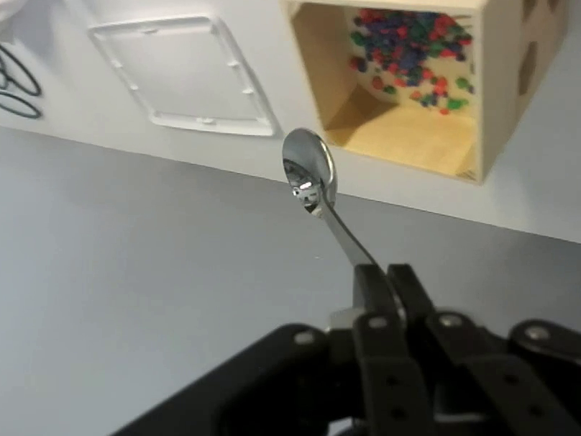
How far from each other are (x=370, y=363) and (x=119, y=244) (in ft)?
3.322

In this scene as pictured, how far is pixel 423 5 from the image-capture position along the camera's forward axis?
286 millimetres

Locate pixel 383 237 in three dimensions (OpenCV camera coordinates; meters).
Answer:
(0.142, 0.031, 0.805)

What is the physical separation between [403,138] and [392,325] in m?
0.311

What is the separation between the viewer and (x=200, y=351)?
2.588 feet

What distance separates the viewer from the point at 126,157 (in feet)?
4.180

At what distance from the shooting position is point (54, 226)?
118.4 centimetres

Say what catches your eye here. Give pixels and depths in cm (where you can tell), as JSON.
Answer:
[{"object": "topmost box", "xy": [318, 58], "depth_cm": 39.0}, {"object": "metal spoon", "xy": [299, 147]}]

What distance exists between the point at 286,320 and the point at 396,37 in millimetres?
481

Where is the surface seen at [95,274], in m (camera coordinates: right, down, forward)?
(-0.372, 0.109, 1.009)

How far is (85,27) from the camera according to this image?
950 mm

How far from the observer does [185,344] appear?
31.86 inches

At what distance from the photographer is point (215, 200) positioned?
102.7cm

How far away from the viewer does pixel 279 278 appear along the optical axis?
0.829 meters

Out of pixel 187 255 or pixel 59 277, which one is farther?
pixel 59 277

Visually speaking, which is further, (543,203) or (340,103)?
(543,203)

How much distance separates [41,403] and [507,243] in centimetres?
74.8
